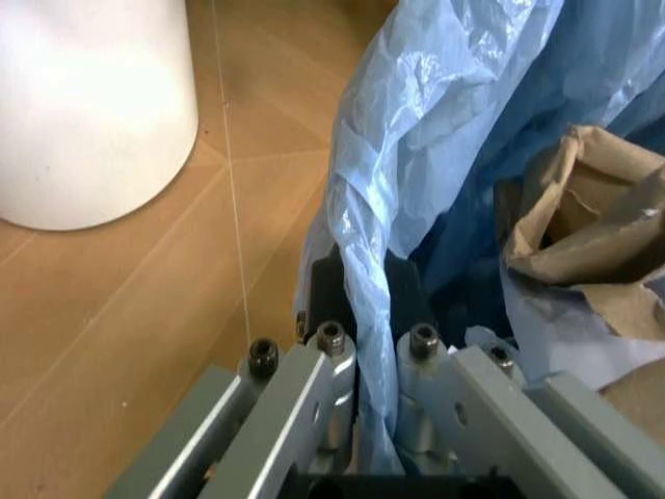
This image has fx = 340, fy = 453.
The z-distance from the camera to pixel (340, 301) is 106 mm.
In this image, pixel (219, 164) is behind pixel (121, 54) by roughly 196 mm.
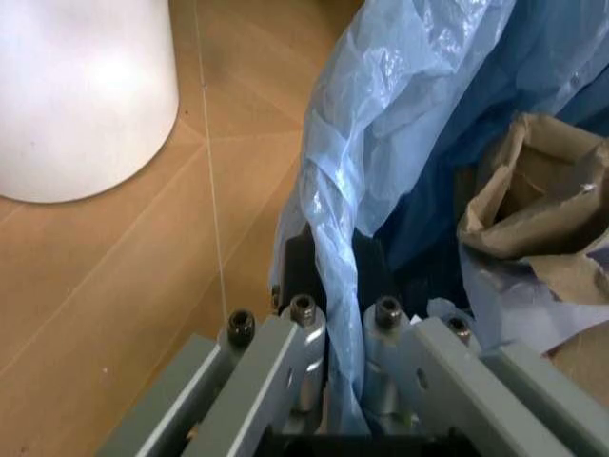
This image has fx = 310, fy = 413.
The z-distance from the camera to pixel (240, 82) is 620 mm.
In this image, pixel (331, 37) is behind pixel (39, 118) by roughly 394 mm.
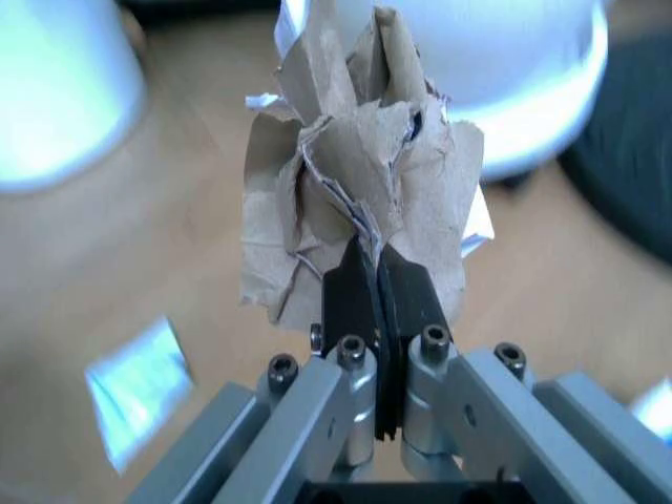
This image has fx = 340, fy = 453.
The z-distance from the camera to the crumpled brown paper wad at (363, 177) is 126 mm.
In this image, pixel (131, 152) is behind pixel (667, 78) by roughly 203 mm.
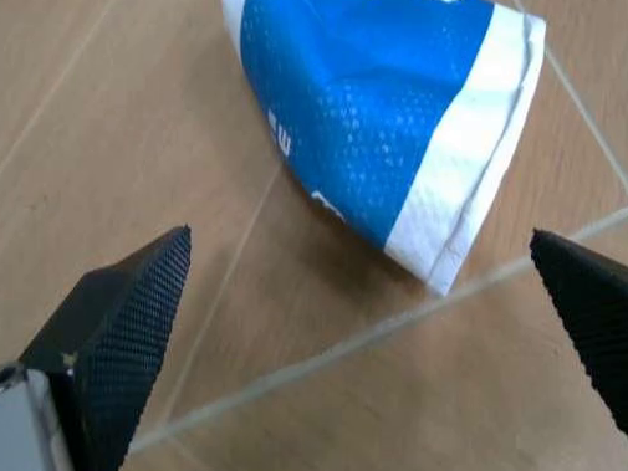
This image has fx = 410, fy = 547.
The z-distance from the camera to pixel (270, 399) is 155 mm.
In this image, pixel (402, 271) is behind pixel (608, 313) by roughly 75 mm.
